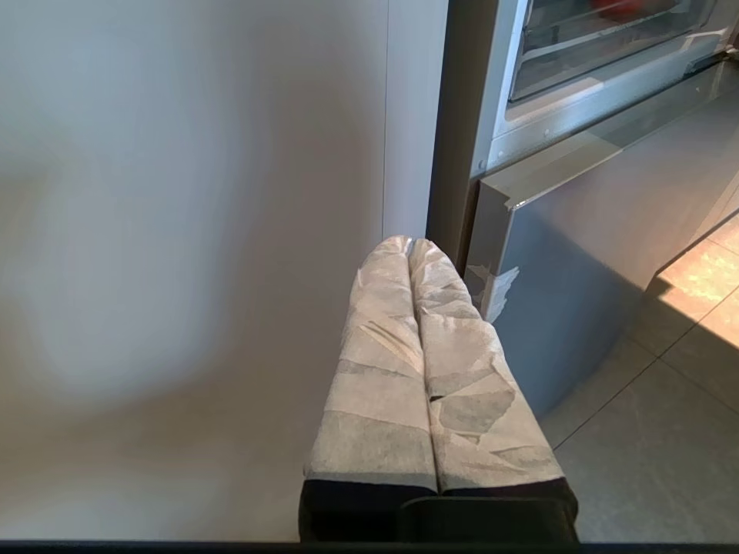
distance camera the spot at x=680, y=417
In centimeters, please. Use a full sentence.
From where the picture was taken, the spot at x=680, y=417 is about 121.6 centimeters away.

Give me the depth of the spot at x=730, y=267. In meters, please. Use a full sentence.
From where the picture was taken, the spot at x=730, y=267 is about 1.570 meters away.

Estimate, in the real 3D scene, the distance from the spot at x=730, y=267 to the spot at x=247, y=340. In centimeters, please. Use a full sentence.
Measured in 3D, the distance from the spot at x=730, y=267 to the spot at x=247, y=340 is 164.1 centimeters.

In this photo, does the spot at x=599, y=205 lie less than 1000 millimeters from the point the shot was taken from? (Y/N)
Y

